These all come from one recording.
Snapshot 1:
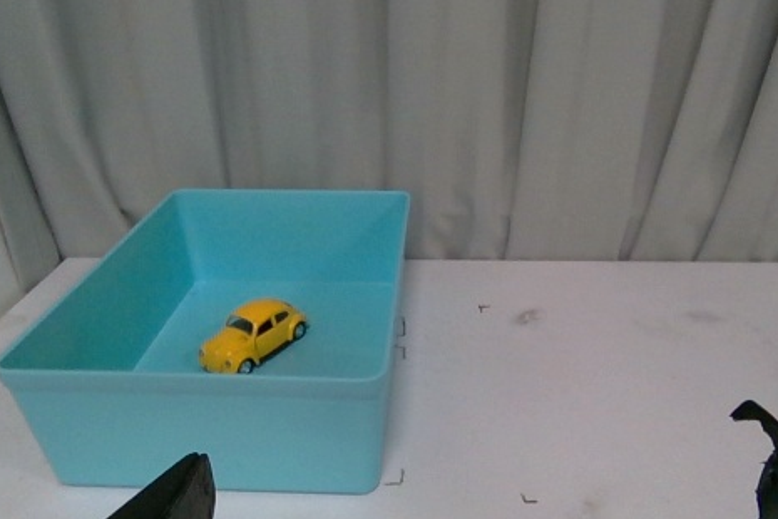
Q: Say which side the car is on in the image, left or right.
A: left
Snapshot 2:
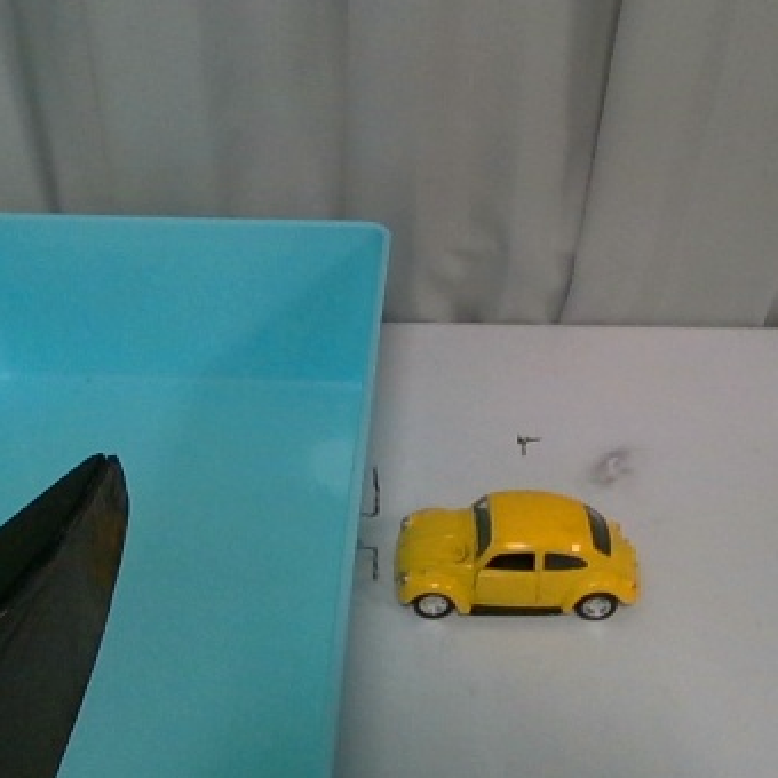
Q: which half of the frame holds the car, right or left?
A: right
